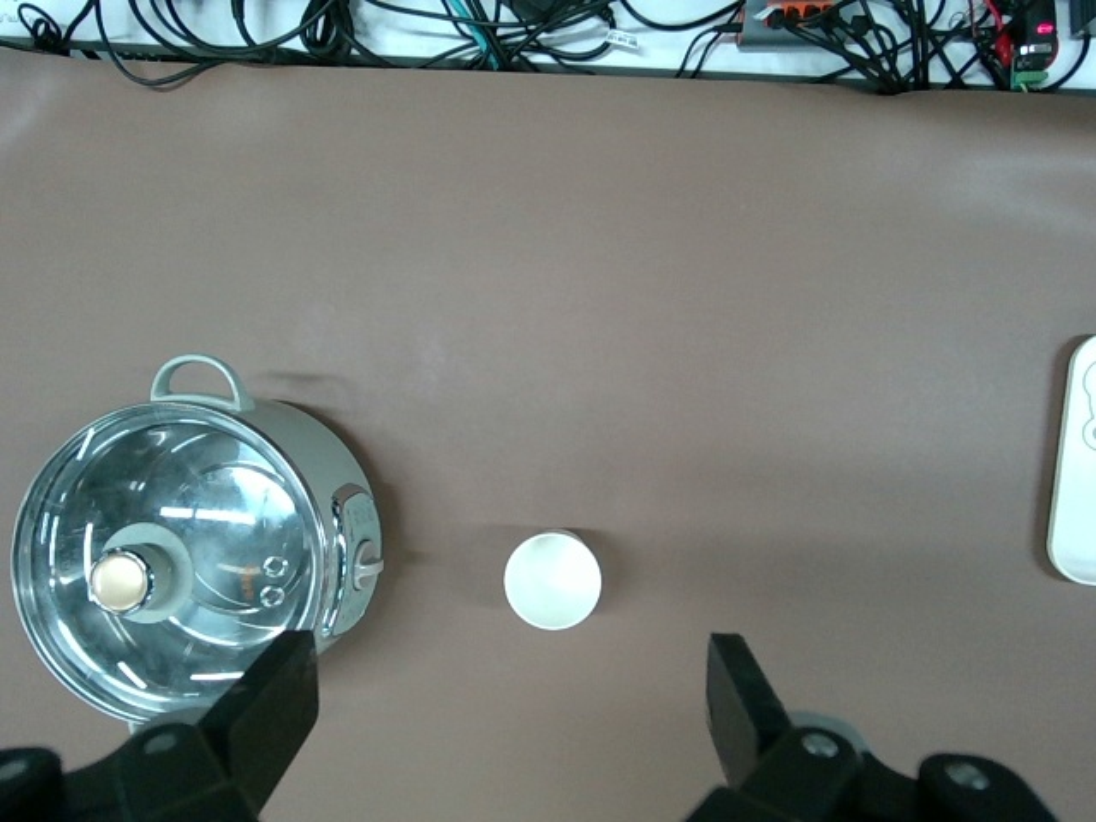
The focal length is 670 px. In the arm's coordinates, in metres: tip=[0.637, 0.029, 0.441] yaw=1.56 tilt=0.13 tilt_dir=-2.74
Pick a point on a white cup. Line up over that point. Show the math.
White cup: at (553, 574)
Where the gripper would land: (569, 501)
Gap right in the image ≈ -0.011 m
Gap up in the image ≈ -0.051 m
Image right, in the arm's axes = (cos(yaw), sin(yaw)) = (cos(1.56), sin(1.56)) = (0.011, 1.000)
Image up, in the arm's axes = (-sin(yaw), cos(yaw)) = (-1.000, 0.011)
Move = gap right × image right + gap up × image up = -0.011 × (0.011, 1.000) + (-0.051) × (-1.000, 0.011) = (0.051, -0.012) m
New position = tip + move = (0.637, 0.029) + (0.051, -0.012) = (0.688, 0.017) m
Distance to move = √(0.051² + (-0.012)²) = 0.052 m
Already lined up (within 0.02 m)? 0.052 ≥ 0.02, so no
